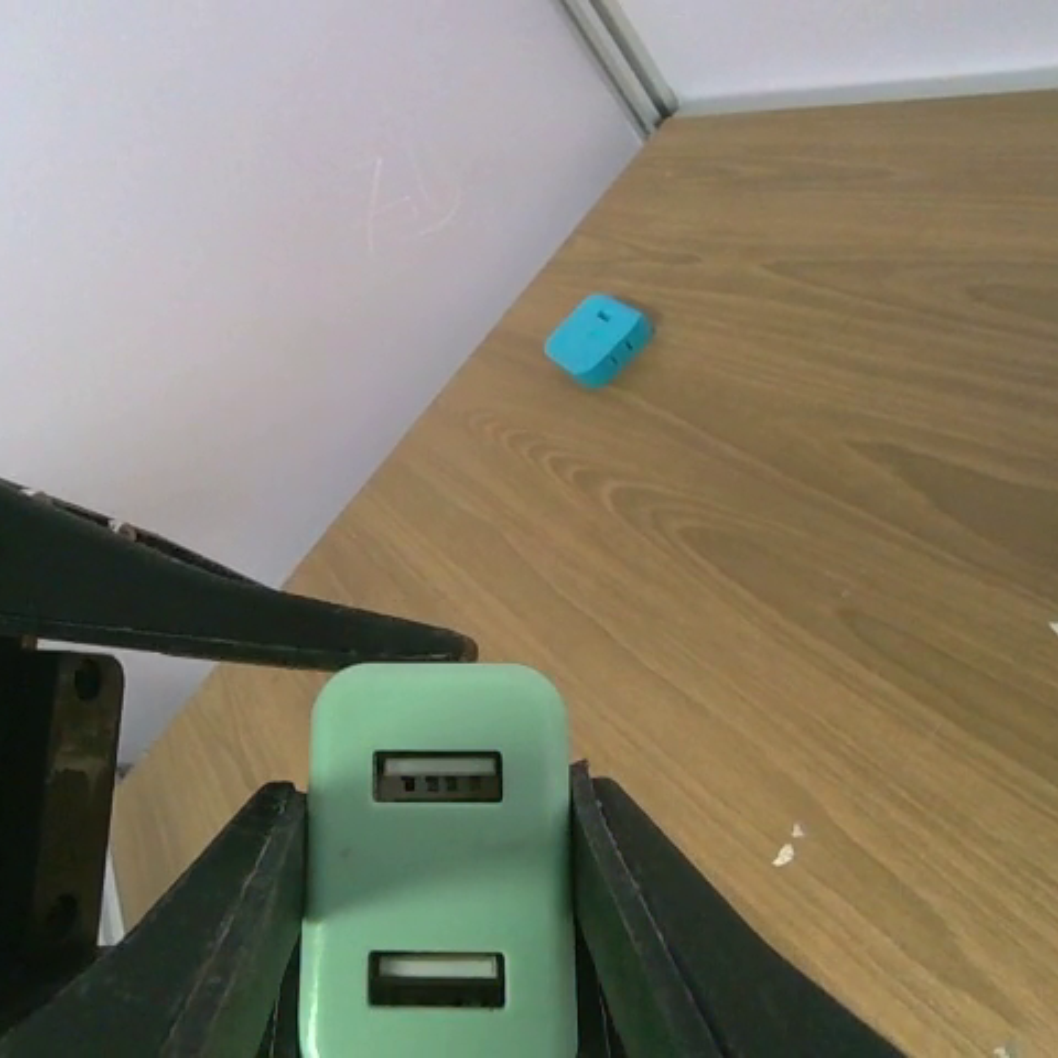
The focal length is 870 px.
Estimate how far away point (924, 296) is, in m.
0.411
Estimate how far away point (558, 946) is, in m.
0.059
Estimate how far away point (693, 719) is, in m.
0.371
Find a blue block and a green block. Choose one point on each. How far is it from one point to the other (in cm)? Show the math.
Blue block: at (600, 336), depth ≈ 54.1 cm
Green block: at (444, 869), depth ≈ 7.9 cm
Offset in the image plane ≈ 18.5 cm
Depth offset = 54.1 − 7.9 = 46.2 cm
Straight-line distance = √(offset in the image plane² + depth offset²) = √(18.5² + 46.2²) = 49.8 cm
